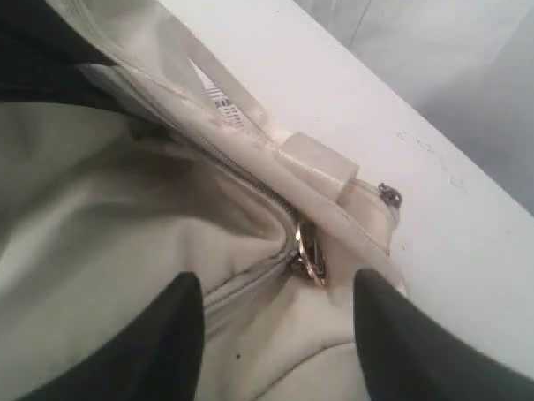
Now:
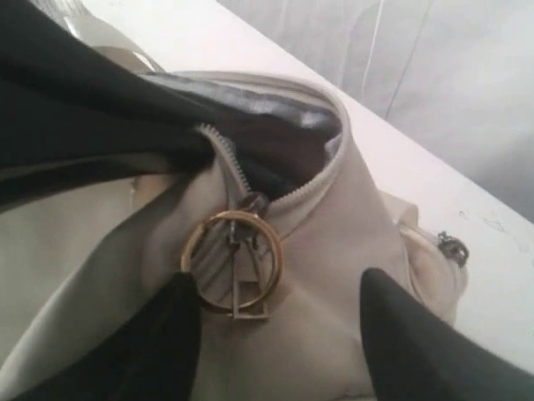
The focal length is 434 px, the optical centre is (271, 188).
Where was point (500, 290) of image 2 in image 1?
[421, 199]
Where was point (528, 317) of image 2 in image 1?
[439, 222]
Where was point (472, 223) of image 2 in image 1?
[407, 145]
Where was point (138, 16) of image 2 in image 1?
out of view
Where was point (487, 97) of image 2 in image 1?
[437, 32]
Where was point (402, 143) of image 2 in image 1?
[358, 69]
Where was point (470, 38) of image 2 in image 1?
out of view
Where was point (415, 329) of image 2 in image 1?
on the gripper
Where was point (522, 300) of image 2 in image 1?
[436, 209]
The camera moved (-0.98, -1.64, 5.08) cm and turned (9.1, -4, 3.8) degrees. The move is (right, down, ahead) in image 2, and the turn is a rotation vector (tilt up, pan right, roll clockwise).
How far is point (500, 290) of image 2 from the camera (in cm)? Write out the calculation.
Match in image 1: (421, 199)
Lens distortion: small
With the camera's turn undone = (421, 199) rotated by (-9.1, 4, -3.8) degrees = (461, 259)
Disparity in x = 461 - 500 = -39 px
Pixels from centre = 461 - 271 = 190 px
Depth = (focal length * move right - pixels from centre * move ahead) / disparity = (434 * (-0.98) - 190 * 5.08) / (-39) = (-425.32 - 965.2) / (-39) = -1390.52 / (-39) = 35.7 cm
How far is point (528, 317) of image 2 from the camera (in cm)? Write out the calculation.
Match in image 1: (439, 222)
Lens distortion: small
With the camera's turn undone = (439, 222) rotated by (-9.1, 4, -3.8) degrees = (484, 282)
Disparity in x = 484 - 528 = -44 px
Pixels from centre = 484 - 271 = 213 px
Depth = (focal length * move right - pixels from centre * move ahead) / disparity = (434 * (-0.98) - 213 * 5.08) / (-44) = (-425.32 - 1082.04) / (-44) = -1507.36 / (-44) = 34.3 cm
